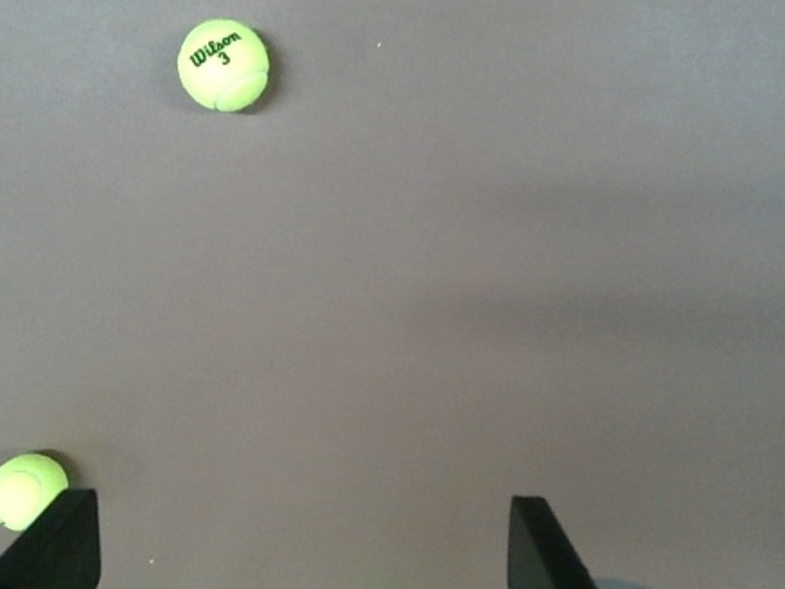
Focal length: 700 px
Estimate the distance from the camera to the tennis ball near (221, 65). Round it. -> 51 centimeters.
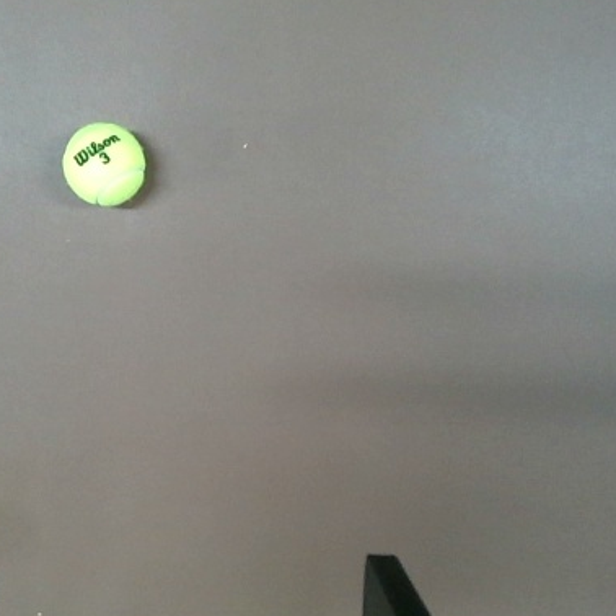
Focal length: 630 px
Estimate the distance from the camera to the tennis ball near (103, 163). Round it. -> 51 centimeters.
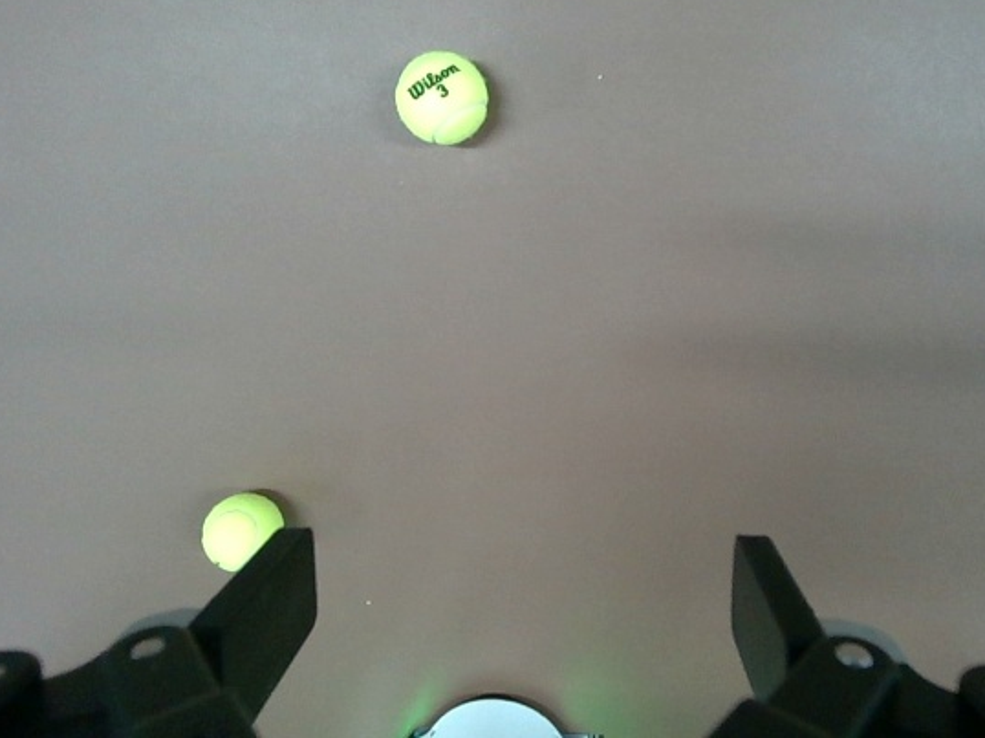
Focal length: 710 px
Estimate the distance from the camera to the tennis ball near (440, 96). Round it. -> 52 centimeters.
